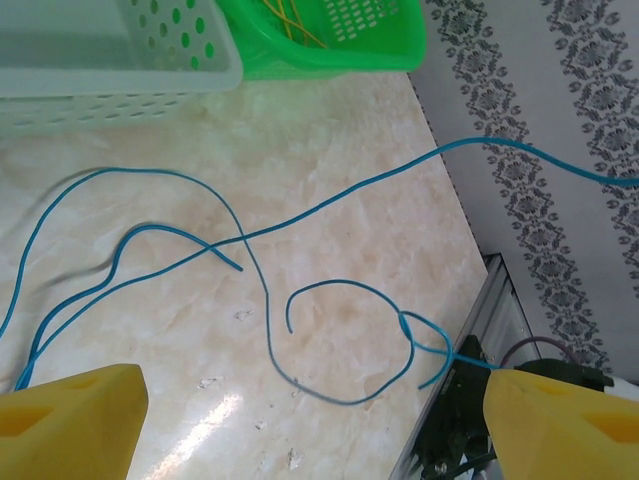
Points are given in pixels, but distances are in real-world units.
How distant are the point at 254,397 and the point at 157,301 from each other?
0.10 m

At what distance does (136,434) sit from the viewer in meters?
0.09

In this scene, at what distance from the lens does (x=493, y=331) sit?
599 millimetres

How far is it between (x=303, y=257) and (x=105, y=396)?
0.27m

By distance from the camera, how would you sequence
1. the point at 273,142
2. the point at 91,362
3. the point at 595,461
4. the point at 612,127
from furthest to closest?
the point at 612,127 → the point at 273,142 → the point at 91,362 → the point at 595,461

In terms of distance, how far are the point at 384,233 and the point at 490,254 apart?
35.3 cm

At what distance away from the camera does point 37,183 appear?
0.21m

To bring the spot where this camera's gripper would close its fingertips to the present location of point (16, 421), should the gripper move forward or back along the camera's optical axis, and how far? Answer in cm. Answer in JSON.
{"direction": "back", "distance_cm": 2.2}

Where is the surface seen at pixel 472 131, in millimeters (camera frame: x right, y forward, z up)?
(257, 628, 179)

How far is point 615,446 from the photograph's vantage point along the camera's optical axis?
0.198 ft

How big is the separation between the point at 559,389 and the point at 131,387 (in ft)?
0.30

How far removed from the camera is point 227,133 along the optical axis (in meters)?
0.31

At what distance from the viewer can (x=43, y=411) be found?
71mm

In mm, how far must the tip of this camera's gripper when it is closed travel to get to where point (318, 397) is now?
245

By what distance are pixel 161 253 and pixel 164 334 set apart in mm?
51

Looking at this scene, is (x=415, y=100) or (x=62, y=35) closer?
(x=62, y=35)

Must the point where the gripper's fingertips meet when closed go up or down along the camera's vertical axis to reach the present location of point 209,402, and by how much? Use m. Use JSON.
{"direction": "down", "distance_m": 0.069}

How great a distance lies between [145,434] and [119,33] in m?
0.25

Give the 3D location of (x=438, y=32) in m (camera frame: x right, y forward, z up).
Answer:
(0.192, 0.593, 0.321)

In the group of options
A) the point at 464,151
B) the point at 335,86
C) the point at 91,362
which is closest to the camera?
the point at 91,362

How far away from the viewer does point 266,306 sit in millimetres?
302

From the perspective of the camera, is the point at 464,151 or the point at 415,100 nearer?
the point at 415,100

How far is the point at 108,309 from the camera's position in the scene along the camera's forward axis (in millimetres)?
222

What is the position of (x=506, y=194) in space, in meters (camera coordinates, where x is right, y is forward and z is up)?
(0.318, 0.641, 0.080)

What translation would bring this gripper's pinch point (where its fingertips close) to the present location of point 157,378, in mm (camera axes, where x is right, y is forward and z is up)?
(-94, 139, -46)

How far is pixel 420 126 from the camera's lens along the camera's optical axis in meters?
0.57

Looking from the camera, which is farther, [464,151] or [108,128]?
[464,151]
